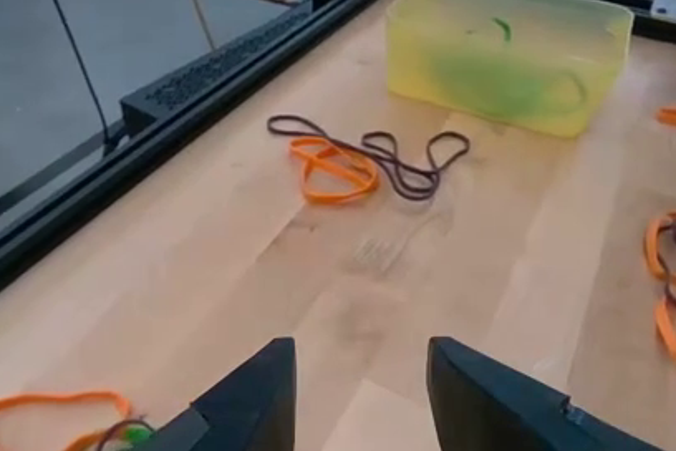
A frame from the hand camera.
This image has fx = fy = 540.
[request] In the left-right direction, how far is the shallow yellow plastic basket located at [509, 53] from the fingers? Roughly is fine. Reply in plain English.
[reply] 140 mm to the right, roughly.
[request] how much further does the gripper need to advance to be level with the shallow yellow plastic basket located at [509, 53]
Roughly is fine. Reply in plain English.
[reply] 348 mm.
